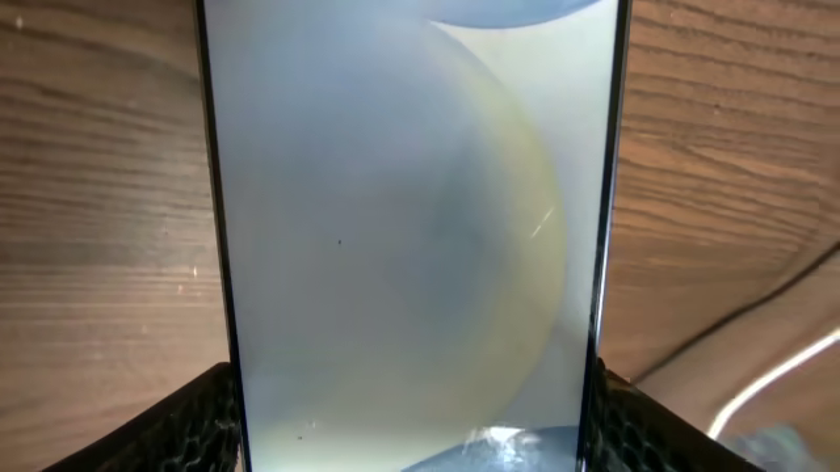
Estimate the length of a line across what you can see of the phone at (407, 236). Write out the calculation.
Real size ≈ 7.4 cm
Opposite edges: (218, 236), (608, 236)
Size in the image = 608 − 218 = 390 px
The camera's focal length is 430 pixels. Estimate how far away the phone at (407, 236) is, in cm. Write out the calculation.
Distance from the camera = focal length × real size / size in the image = 430 × 7.4 / 390 = 8.2 cm
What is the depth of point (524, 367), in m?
0.086
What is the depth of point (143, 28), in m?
0.103
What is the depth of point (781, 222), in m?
0.251
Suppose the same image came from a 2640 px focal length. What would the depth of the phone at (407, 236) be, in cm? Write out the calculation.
Distance from the camera = focal length × real size / size in the image = 2640 × 7.4 / 390 = 50.1 cm
